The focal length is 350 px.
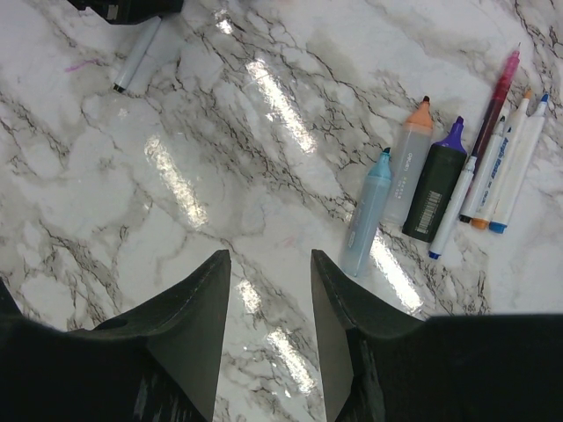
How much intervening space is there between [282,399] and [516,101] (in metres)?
0.308

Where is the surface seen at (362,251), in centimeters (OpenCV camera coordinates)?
(6.0, 3.0, 26.2)

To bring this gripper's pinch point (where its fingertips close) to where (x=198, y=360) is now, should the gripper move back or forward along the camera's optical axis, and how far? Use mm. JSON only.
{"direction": "back", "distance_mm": 55}

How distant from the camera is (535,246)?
271 mm

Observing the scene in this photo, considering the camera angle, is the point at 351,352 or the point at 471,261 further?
the point at 471,261

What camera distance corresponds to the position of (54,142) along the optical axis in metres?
0.304

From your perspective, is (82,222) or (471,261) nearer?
(471,261)

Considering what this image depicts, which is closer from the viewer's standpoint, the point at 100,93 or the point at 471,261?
the point at 471,261

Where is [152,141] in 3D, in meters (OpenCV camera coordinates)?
(-0.113, -0.062, 0.296)

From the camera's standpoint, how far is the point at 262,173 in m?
0.288

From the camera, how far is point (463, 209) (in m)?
0.267

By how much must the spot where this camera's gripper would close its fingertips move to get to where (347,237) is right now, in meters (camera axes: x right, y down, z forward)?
(0.058, 0.001, 0.135)

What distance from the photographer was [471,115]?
0.273m

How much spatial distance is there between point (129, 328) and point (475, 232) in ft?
0.903

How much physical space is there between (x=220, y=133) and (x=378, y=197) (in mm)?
140

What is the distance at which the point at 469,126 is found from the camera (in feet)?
0.896

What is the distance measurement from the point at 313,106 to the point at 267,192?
0.263 ft

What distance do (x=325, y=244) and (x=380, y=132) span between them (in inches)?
4.01

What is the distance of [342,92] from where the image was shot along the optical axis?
281 millimetres

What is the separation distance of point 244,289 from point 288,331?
5.1 cm

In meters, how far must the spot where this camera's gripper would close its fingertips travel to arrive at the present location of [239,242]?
0.145

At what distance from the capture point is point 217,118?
0.291 m

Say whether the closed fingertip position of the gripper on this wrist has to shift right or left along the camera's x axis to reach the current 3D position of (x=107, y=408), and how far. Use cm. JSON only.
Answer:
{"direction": "left", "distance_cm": 2.2}

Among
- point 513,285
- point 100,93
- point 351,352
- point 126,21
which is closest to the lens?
point 351,352

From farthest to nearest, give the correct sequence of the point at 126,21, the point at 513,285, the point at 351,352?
1. the point at 513,285
2. the point at 126,21
3. the point at 351,352

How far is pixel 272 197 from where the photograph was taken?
0.945ft

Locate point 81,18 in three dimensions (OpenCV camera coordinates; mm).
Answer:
(-178, -171, 299)
